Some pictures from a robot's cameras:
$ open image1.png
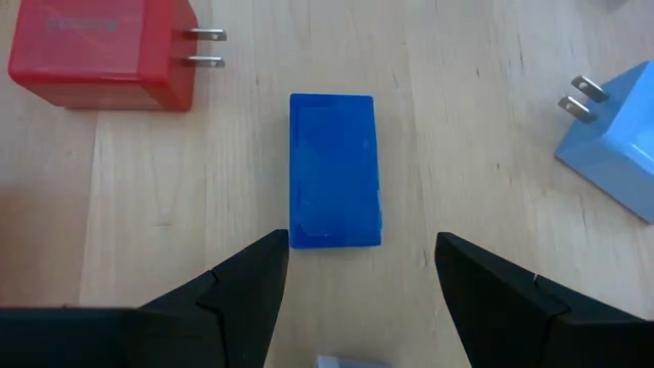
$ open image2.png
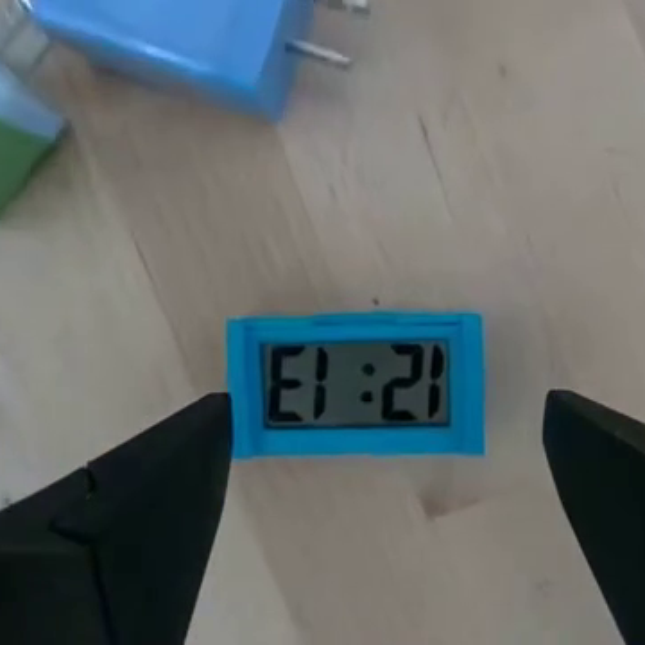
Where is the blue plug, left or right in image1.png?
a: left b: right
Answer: b
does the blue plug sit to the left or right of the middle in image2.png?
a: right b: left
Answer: b
